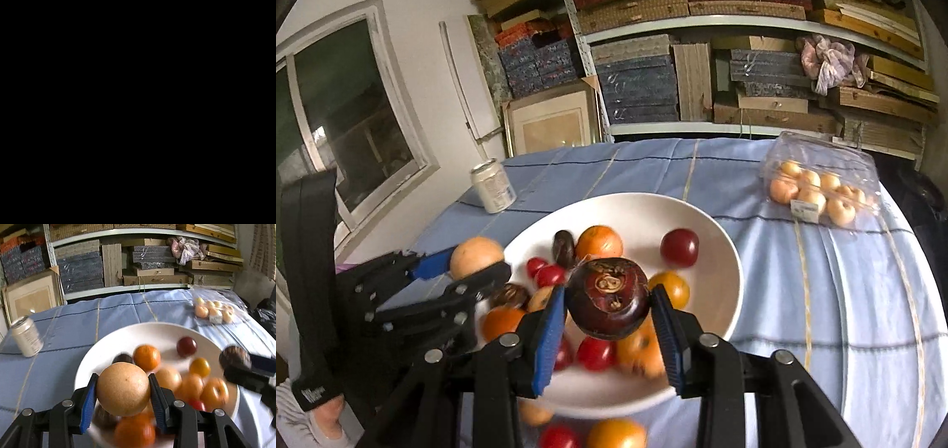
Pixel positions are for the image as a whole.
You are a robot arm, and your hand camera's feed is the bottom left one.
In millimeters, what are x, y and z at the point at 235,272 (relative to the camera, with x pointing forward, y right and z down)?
(1205, 1132, -725)

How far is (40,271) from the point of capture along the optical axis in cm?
91.9

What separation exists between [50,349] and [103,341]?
0.481 feet

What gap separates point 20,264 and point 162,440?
1557mm

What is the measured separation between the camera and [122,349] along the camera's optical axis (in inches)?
10.33

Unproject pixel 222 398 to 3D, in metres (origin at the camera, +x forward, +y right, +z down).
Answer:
(0.149, 0.115, 0.081)

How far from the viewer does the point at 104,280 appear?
44.96 inches

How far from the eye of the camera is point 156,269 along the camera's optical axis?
3.688 feet

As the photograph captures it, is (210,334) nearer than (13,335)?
No

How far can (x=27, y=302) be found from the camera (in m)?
0.92

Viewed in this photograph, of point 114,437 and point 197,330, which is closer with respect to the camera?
point 114,437

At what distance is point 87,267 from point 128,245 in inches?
15.93

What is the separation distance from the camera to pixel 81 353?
0.27 metres

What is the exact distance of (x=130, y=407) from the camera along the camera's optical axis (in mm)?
90

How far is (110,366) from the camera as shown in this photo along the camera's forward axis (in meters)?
0.11

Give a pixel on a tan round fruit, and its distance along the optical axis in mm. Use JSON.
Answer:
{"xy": [123, 389], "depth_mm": 91}

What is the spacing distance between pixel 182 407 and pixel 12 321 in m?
1.51

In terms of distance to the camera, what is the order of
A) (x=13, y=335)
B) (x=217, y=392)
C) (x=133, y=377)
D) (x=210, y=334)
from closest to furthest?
(x=133, y=377) → (x=217, y=392) → (x=13, y=335) → (x=210, y=334)
